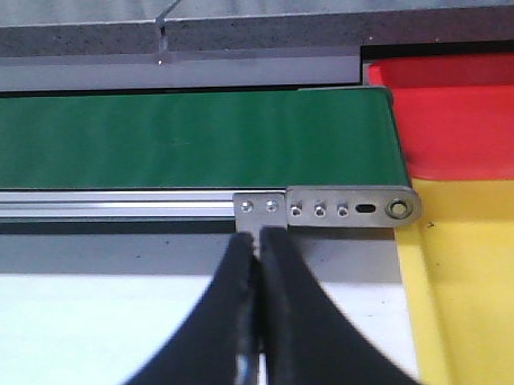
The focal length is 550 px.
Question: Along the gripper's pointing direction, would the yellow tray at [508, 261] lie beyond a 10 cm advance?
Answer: Yes

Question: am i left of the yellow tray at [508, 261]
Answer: Yes

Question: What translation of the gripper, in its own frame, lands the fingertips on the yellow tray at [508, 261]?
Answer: 16.2 cm to the right, 14.2 cm down and 21.2 cm forward

